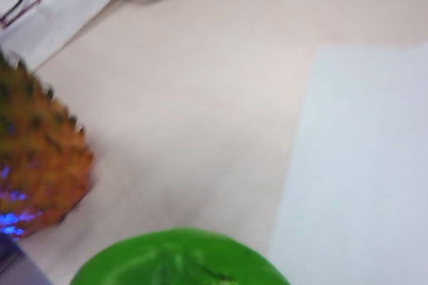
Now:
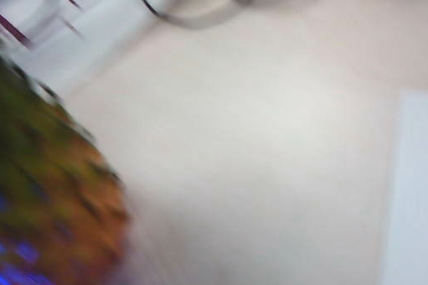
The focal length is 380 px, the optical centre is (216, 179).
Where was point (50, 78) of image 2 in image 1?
[23, 50]
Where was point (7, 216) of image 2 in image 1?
out of view
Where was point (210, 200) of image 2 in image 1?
[157, 142]
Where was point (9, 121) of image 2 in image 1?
out of view
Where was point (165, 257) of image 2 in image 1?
[121, 187]
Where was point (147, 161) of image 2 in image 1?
[108, 115]
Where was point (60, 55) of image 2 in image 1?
[32, 31]
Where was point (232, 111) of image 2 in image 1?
[176, 70]
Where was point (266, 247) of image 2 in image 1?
[197, 173]
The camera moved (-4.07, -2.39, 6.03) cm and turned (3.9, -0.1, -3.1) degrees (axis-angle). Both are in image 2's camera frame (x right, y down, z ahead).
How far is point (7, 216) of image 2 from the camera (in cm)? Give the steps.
In image 1: out of view, so can't triangulate
Depth by eye ≈ 14.0 cm
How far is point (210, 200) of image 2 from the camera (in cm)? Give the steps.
In image 1: (157, 142)
Lens distortion: small
Corrected for the turn = (157, 142) rotated by (-3.9, 0.1, 3.1) degrees = (159, 165)
Disparity in x = 159 - 210 = -51 px
Pixels from centre = 159 - 216 = -57 px
Depth = (focal length * move right - pixels from centre * move ahead) / disparity = (380 * (-4.07) - (-57) * 6.03) / (-51) = (-1546.6 - (-343.71)) / (-51) = -1202.89 / (-51) = 23.6 cm
